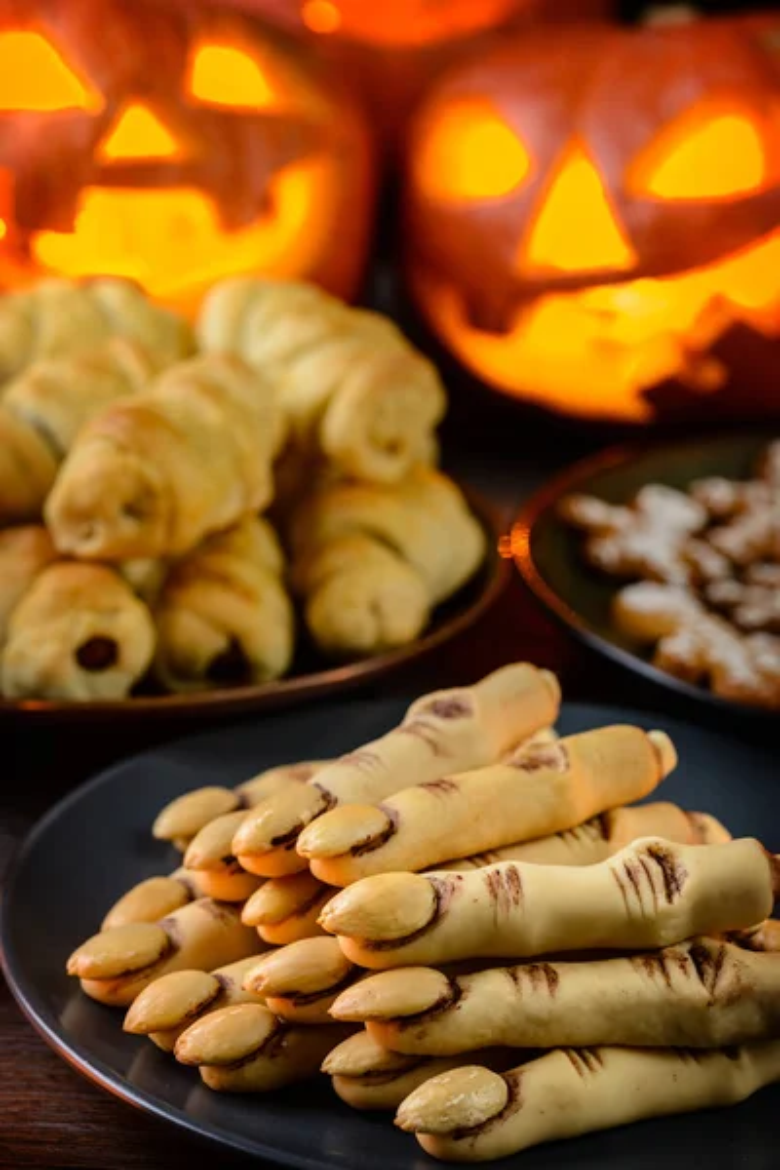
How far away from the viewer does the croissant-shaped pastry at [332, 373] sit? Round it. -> 0.62 m
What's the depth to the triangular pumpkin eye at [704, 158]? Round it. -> 0.78 m
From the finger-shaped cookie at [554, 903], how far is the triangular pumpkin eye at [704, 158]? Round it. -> 0.41 m
